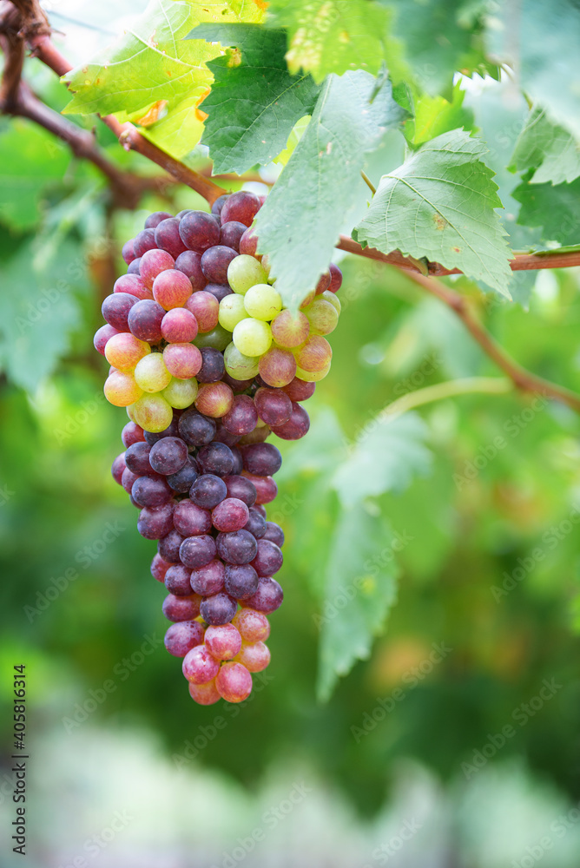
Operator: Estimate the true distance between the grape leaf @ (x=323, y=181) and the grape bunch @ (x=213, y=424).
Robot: 12.0 centimeters
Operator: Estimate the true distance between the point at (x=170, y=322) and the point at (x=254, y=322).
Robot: 3.7 centimeters
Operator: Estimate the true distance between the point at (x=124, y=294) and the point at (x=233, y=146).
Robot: 8.7 centimeters
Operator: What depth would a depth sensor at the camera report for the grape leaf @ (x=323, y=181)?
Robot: 38.2 centimeters
